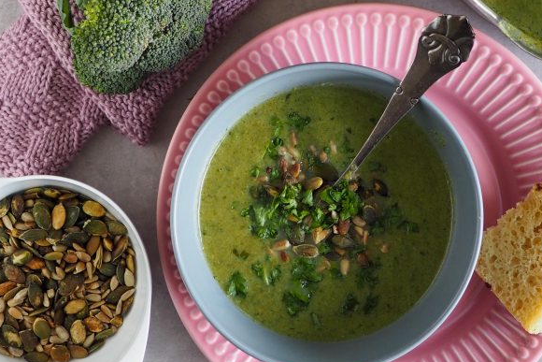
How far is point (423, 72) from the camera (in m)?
0.370
